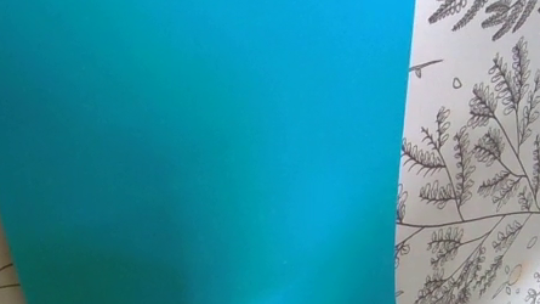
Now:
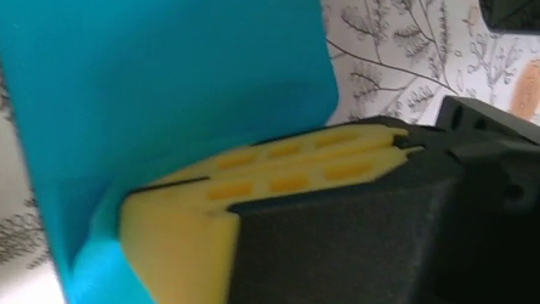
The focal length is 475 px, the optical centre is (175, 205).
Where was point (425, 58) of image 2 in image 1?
[513, 196]
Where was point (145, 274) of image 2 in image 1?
out of view
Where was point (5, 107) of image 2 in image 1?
out of view
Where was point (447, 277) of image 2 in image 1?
out of view
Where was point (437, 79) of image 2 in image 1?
[526, 210]
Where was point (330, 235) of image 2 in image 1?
out of view
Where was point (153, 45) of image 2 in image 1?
out of view
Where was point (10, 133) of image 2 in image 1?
out of view
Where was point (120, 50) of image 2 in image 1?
out of view
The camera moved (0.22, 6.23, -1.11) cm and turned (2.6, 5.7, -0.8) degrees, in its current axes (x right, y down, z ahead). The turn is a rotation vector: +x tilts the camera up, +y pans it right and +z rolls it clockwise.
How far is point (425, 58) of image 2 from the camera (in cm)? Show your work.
Same point in image 1: (513, 196)
Lens distortion: too large to triangulate
Estimated depth: about 18.0 cm
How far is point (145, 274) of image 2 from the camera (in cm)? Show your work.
Same point in image 1: out of view, so can't triangulate
Estimated depth: about 10.9 cm
